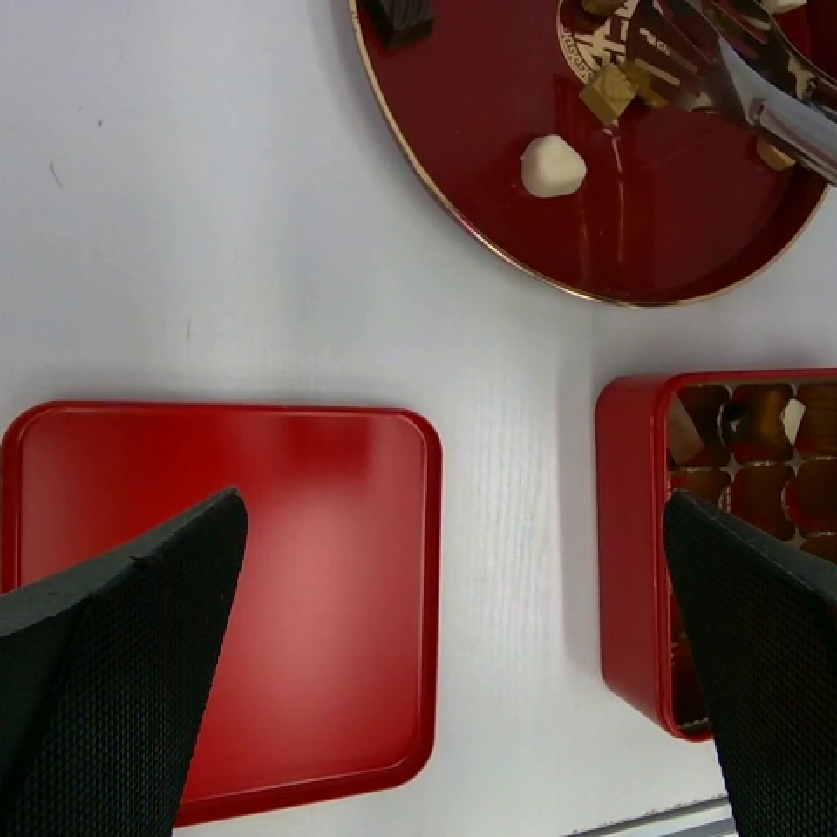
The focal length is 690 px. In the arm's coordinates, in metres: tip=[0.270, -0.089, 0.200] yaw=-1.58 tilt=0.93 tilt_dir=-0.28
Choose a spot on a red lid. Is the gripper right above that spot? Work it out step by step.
Red lid: at (321, 707)
Going straight down, the gripper lands at: (323, 464)
Offset right in the picture ≈ -0.001 m
Offset up in the picture ≈ -0.116 m
Picture right, in the arm's axes = (cos(yaw), sin(yaw)) = (cos(-1.58), sin(-1.58)) = (-0.009, -1.000)
Picture up, in the arm's axes = (-sin(yaw), cos(yaw)) = (1.000, -0.009)
Move = offset right · picture right + offset up · picture up = -0.001 · (-0.009, -1.000) + (-0.116) · (1.000, -0.009) = (-0.116, 0.002) m
Goal = tip + move = (0.270, -0.089) + (-0.116, 0.002) = (0.154, -0.087) m
Distance to move = √((-0.116)² + 0.002²) = 0.116 m
Lined up (within 0.02 m)? 0.116 ≥ 0.02, so no
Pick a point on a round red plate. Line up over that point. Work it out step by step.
Round red plate: at (679, 213)
Going straight down, the gripper lands at: (323, 464)
Offset right in the picture ≈ 0.197 m
Offset up in the picture ≈ 0.137 m
Picture right, in the arm's axes = (cos(yaw), sin(yaw)) = (cos(-1.58), sin(-1.58)) = (-0.009, -1.000)
Picture up, in the arm's axes = (-sin(yaw), cos(yaw)) = (1.000, -0.009)
Move = offset right · picture right + offset up · picture up = 0.197 · (-0.009, -1.000) + 0.137 · (1.000, -0.009) = (0.135, -0.198) m
Goal = tip + move = (0.270, -0.089) + (0.135, -0.198) = (0.405, -0.287) m
Distance to move = √(0.135² + (-0.198)²) = 0.240 m
Lined up already (within 0.02 m)? 0.240 ≥ 0.02, so no
